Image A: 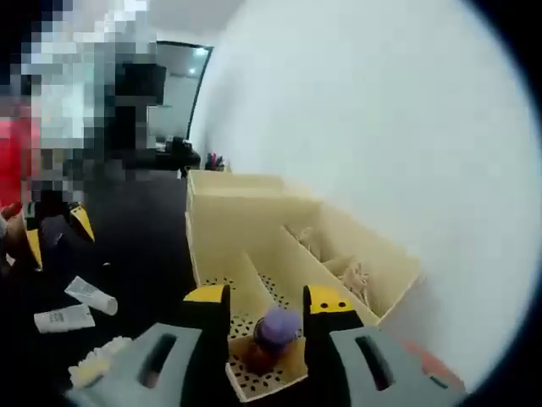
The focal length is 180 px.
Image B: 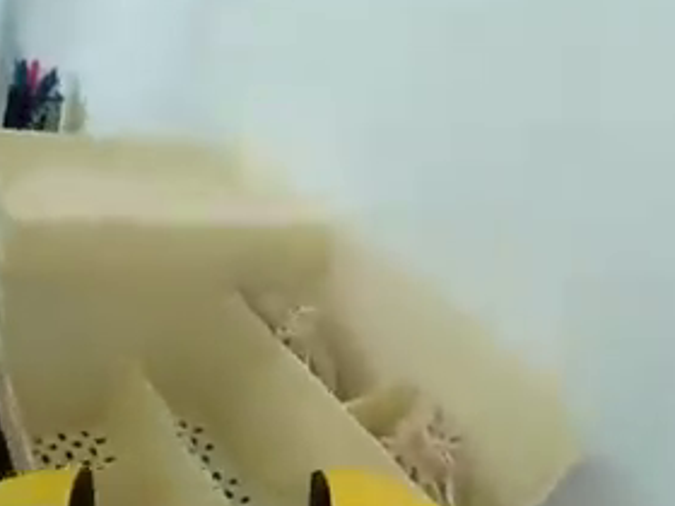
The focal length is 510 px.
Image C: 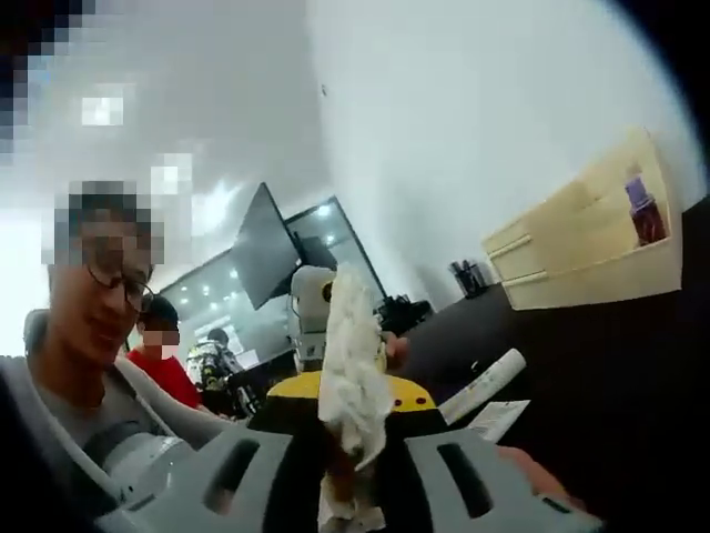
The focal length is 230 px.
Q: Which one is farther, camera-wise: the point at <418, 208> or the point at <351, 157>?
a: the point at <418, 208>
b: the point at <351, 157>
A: b
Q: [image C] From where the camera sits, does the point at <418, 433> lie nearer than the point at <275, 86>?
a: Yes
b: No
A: a
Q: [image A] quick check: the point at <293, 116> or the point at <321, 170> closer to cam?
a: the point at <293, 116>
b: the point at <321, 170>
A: b
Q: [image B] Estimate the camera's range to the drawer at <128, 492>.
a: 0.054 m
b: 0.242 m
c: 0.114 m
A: b
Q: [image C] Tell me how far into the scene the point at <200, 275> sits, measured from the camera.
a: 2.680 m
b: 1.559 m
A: a
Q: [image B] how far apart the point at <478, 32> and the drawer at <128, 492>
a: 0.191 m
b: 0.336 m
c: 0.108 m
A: b
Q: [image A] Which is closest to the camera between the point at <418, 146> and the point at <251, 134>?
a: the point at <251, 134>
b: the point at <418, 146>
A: b
